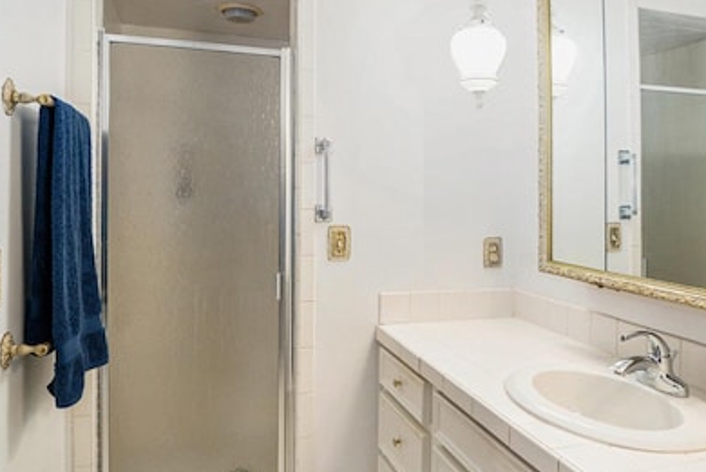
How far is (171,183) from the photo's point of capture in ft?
6.62

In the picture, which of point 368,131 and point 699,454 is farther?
point 368,131

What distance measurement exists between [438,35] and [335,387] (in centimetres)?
138

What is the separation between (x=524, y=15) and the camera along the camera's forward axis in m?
2.06

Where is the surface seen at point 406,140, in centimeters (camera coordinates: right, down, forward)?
(20, -36, 206)

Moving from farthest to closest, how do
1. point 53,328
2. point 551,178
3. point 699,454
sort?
point 551,178
point 53,328
point 699,454

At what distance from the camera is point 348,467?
211 centimetres

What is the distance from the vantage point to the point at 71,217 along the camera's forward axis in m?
1.37

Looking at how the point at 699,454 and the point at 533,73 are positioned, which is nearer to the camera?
the point at 699,454

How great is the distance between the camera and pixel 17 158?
4.19 feet

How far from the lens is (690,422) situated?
1.12 metres

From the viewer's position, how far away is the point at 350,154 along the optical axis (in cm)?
200

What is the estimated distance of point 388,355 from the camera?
6.46ft

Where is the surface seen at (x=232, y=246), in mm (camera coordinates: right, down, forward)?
(-437, 36, 2088)

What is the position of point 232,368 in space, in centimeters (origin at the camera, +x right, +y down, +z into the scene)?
(-44, 48, 213)

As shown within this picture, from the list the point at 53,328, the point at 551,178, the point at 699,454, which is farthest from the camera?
the point at 551,178

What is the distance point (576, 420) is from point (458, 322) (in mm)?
986

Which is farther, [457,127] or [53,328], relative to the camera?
[457,127]

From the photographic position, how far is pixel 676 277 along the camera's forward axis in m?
1.39

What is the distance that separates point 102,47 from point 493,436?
171 cm

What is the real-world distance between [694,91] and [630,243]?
457 mm

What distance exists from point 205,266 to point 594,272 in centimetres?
134

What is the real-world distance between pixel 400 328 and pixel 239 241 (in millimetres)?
673
